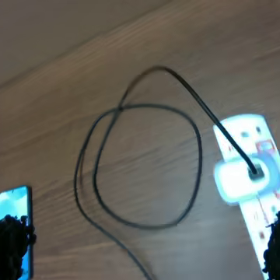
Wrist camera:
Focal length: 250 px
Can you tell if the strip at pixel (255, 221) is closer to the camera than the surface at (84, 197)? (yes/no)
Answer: Yes.
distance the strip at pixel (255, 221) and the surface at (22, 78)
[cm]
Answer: Approximately 53 centimetres.
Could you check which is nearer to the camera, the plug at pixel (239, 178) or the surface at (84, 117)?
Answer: The plug at pixel (239, 178).
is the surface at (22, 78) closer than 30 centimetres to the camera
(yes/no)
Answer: No.
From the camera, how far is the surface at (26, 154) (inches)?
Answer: Approximately 20 inches.
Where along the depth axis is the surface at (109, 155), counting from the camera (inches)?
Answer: Approximately 17 inches.
